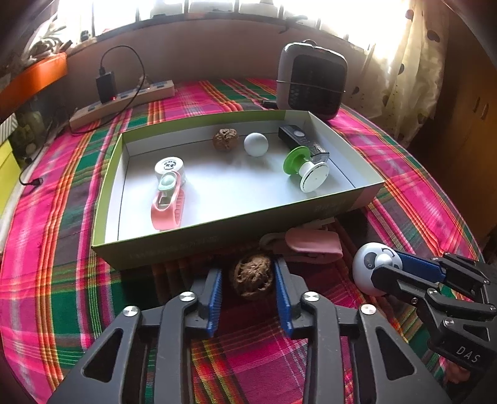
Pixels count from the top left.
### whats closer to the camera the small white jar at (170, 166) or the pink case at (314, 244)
The pink case

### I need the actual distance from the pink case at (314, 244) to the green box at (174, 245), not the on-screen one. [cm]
8.9 centimeters

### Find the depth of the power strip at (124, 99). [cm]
28.4 centimeters

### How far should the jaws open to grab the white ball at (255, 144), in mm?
26 millimeters

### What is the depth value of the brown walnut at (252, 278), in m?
0.100 meters

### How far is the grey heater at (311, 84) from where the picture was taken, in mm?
241 millimeters

